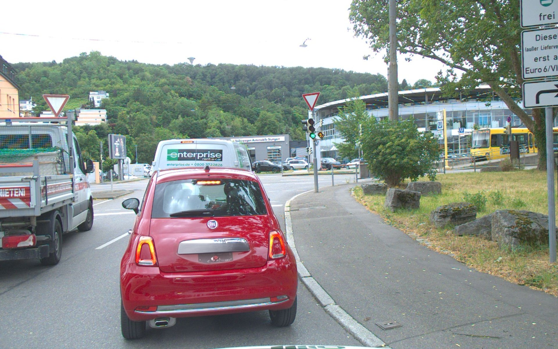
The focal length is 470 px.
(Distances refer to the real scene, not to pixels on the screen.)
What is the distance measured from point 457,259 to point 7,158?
7.33m

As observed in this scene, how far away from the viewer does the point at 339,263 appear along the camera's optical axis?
681cm

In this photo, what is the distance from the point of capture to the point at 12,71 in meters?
55.3

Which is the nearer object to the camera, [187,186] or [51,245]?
[187,186]

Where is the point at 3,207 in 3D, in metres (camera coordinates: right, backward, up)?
(-3.60, -6.04, -0.43)

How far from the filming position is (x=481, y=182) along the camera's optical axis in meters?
19.1

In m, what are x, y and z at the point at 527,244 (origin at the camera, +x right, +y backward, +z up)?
(3.36, -6.47, -0.96)

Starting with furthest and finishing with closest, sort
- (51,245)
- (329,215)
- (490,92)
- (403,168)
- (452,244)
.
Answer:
(403,168) > (329,215) > (452,244) > (51,245) > (490,92)

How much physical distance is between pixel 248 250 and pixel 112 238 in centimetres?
677

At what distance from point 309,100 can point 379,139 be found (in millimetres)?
3452

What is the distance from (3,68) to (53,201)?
5430cm

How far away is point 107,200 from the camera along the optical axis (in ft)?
63.4

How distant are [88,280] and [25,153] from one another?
289 cm

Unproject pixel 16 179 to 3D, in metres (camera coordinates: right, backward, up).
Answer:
(-4.46, -7.84, -0.13)

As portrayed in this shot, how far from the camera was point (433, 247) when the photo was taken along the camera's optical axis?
7676 mm

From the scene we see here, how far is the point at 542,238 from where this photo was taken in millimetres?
6497

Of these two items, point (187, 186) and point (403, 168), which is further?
point (403, 168)

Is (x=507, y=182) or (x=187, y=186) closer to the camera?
(x=187, y=186)

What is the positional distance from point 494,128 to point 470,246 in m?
41.3

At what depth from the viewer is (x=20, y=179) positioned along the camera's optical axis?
786 centimetres

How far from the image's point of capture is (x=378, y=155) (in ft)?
60.1

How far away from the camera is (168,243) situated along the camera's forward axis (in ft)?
13.1

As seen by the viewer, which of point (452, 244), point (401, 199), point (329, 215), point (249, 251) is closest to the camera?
point (249, 251)
